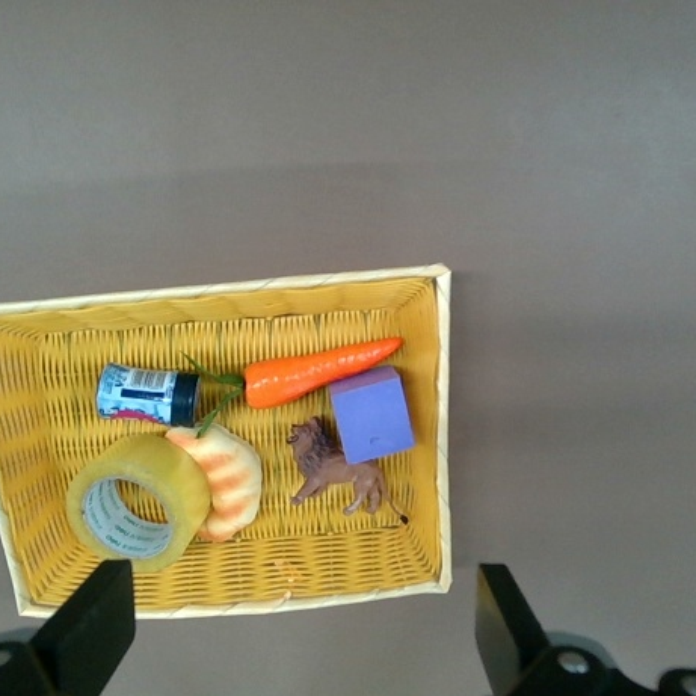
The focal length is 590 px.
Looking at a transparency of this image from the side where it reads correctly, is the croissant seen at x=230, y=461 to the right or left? left
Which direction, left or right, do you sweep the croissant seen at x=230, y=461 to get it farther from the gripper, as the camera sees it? left
